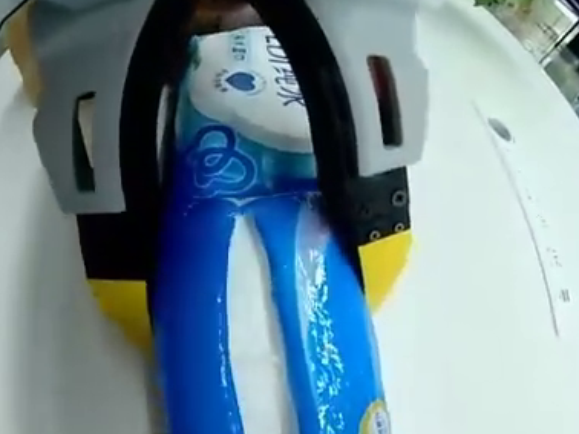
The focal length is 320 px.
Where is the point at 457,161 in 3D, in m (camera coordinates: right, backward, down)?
(0.152, -0.269, -0.058)

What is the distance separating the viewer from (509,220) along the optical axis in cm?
25.5

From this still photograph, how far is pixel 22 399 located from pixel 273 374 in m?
0.144

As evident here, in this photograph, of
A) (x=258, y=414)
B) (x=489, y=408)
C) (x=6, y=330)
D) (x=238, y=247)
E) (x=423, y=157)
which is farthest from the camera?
(x=423, y=157)

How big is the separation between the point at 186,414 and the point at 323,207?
7.9 centimetres

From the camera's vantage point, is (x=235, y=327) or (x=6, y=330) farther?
(x=6, y=330)

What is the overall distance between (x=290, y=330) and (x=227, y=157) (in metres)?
0.076

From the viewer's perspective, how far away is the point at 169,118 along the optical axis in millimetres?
203

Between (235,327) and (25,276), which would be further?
(25,276)

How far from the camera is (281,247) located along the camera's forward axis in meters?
0.099

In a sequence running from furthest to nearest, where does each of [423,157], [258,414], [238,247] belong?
[423,157] > [238,247] > [258,414]

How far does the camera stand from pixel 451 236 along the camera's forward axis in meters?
0.220

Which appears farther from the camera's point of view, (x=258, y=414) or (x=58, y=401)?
(x=58, y=401)

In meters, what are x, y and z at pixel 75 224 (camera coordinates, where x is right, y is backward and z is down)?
(-0.123, -0.160, -0.002)

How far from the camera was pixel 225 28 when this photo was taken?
0.621 feet

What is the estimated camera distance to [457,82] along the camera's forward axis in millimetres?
365

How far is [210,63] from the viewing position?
0.485 ft

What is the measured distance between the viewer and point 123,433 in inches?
4.45

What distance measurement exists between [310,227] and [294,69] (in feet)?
0.163

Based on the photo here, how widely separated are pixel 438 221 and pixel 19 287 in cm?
28.0

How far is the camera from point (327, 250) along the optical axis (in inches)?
4.03

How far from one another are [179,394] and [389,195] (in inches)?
3.40

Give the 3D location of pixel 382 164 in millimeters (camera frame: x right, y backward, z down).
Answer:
(26, -90, -16)
